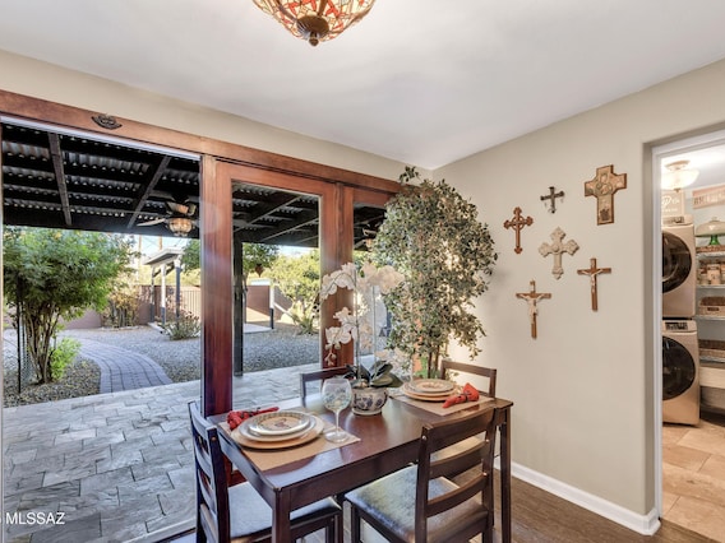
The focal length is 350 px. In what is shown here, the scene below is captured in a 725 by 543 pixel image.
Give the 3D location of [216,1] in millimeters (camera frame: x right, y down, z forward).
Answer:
(-576, -1064, 1395)

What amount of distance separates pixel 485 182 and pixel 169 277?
2971 millimetres

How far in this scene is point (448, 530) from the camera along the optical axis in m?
1.39

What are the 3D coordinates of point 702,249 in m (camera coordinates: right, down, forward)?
(3.76, -0.25, 3.90)

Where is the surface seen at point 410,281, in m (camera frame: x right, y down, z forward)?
(0.35, 0.07, 2.61)

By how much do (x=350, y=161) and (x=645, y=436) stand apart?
2.69 meters

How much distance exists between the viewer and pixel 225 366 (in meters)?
2.25

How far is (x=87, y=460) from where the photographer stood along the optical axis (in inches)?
114

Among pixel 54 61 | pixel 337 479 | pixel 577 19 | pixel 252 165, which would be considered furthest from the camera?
pixel 252 165

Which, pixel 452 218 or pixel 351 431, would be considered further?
pixel 452 218

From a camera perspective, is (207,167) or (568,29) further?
(207,167)

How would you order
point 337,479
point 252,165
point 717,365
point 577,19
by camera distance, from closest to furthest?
point 337,479
point 577,19
point 252,165
point 717,365

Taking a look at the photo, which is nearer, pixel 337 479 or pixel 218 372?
pixel 337 479

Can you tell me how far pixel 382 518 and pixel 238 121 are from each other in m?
2.40

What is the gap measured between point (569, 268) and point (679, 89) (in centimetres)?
114

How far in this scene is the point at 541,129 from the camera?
257 centimetres

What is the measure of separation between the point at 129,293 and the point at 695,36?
4.21 meters

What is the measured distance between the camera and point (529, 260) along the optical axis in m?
2.65

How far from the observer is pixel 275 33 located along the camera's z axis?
1.58 metres

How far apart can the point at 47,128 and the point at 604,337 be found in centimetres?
336

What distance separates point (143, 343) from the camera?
12.2 ft

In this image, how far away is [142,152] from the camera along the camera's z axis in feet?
8.36

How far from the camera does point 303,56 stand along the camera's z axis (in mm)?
1750
